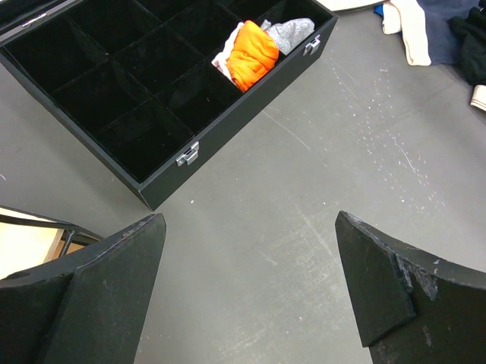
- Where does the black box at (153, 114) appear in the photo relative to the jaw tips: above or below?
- The black box at (153, 114) appears above the jaw tips in the photo.
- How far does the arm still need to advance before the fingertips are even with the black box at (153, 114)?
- It's 0.22 m.
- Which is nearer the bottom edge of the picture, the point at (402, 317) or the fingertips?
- The point at (402, 317) is nearer the bottom of the picture than the fingertips.
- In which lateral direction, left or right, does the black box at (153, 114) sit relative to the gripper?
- From what I can see, left.
